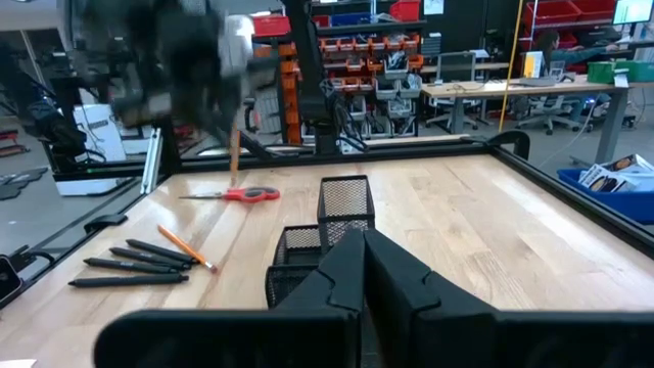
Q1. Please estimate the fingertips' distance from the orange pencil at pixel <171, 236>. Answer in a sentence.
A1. The gap is 44.7 cm.

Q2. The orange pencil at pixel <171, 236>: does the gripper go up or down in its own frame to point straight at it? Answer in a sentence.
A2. Shift down.

